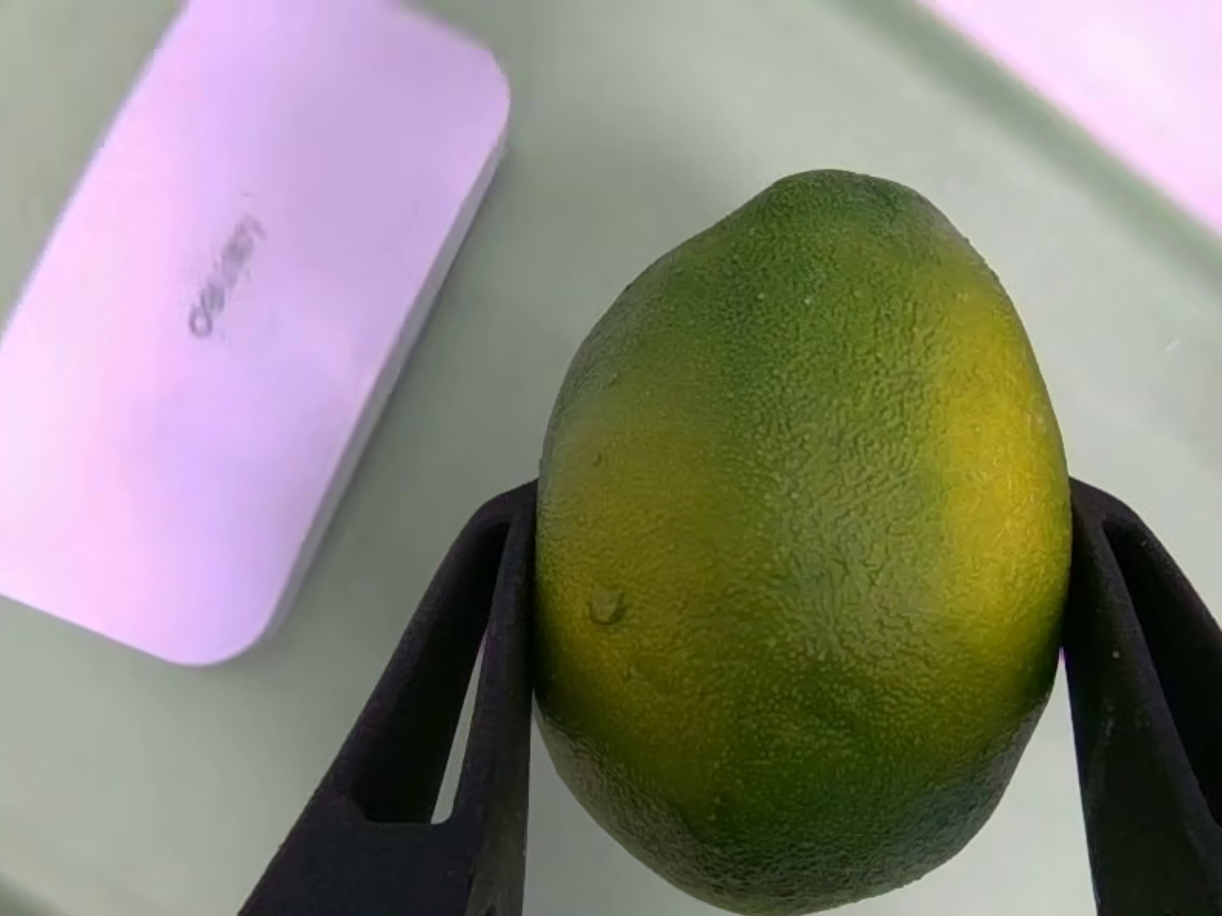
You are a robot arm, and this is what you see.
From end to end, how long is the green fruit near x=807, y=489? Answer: 8.2 centimeters
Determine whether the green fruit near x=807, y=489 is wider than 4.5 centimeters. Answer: yes
